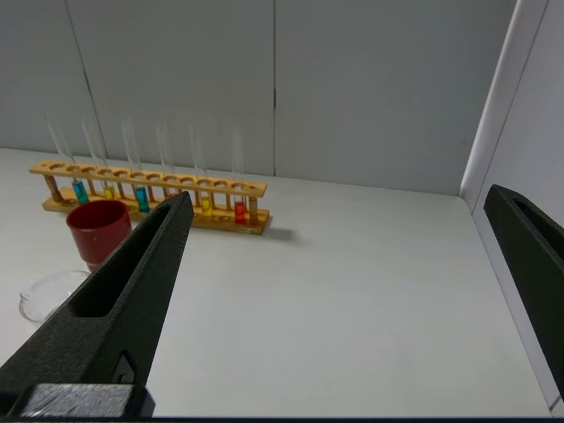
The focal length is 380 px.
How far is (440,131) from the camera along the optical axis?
2.382 feet

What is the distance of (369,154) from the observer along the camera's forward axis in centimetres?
78.4

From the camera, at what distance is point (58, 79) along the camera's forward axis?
0.83m

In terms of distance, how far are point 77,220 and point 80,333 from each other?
1.863 ft

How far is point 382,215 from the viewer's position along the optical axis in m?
0.73

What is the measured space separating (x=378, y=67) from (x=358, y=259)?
1.149ft

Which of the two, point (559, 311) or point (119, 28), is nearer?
point (559, 311)

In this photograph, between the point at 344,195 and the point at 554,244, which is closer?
the point at 554,244

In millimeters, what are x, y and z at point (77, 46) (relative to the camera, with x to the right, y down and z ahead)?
(-401, -326, 784)

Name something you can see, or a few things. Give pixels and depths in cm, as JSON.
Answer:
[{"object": "rack", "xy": [148, 175], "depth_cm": 67.0}]

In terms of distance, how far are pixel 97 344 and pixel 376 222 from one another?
0.67 metres

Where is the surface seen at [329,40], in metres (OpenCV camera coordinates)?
(0.086, -0.304, 0.676)

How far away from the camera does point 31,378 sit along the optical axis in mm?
67

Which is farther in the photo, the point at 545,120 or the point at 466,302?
the point at 466,302

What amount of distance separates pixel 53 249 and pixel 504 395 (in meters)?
0.68

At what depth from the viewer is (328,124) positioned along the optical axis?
0.76m

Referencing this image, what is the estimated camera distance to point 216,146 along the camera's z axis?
847 millimetres

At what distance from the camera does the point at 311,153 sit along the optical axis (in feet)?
2.65
